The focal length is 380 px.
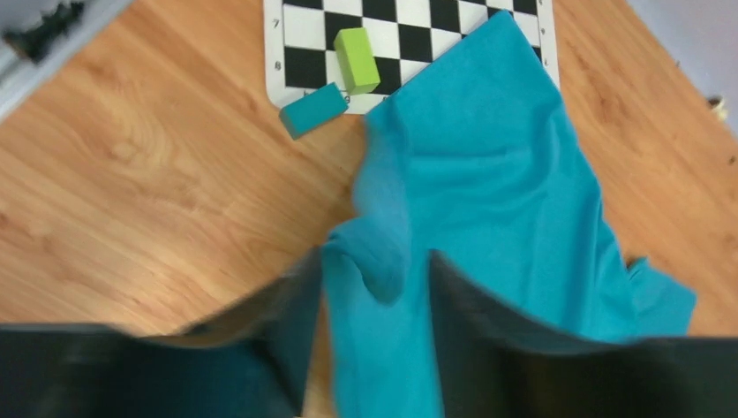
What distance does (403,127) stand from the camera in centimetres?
35.5

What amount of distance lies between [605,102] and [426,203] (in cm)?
29.7

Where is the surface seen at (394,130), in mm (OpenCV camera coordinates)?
(24, -73, 357)

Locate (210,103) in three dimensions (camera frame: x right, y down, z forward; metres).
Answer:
(-0.126, -0.084, 0.307)

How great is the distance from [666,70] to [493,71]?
12.36 inches

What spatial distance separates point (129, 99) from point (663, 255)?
0.618 m

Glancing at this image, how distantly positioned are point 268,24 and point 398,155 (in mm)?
159

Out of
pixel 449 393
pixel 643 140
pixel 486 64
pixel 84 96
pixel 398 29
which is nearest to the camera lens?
pixel 449 393

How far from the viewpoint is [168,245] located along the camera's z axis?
0.288 meters

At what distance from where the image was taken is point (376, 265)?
0.315m

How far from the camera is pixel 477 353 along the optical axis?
0.076m

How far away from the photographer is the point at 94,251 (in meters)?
0.271

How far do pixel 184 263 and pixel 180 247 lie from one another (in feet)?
0.041

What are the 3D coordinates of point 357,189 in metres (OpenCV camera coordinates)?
(-0.010, -0.017, 0.340)

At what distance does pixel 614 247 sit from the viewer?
43.6 cm

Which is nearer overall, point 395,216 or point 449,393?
point 449,393

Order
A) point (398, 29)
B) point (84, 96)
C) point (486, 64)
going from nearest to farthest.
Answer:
point (84, 96) → point (398, 29) → point (486, 64)

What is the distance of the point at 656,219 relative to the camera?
0.489m

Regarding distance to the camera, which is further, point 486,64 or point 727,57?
point 727,57

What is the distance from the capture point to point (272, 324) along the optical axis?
79 mm

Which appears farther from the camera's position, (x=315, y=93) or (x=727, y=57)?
(x=727, y=57)

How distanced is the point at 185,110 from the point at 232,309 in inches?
10.28

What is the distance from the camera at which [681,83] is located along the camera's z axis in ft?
1.756
